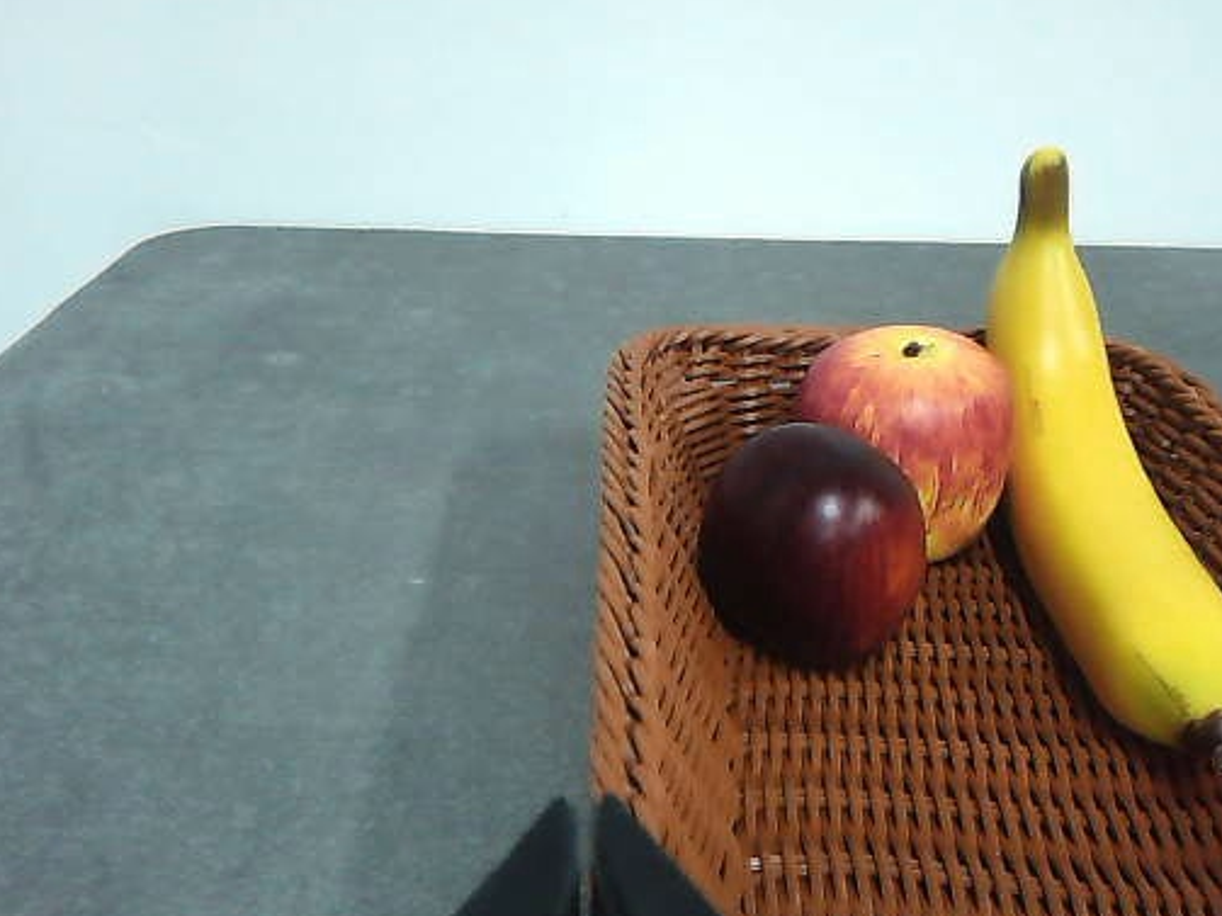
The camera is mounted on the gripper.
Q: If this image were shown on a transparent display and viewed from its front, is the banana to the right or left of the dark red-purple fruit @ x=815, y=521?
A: Right.
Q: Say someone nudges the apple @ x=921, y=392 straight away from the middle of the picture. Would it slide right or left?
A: Right.
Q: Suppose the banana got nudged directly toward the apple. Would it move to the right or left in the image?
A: Left.
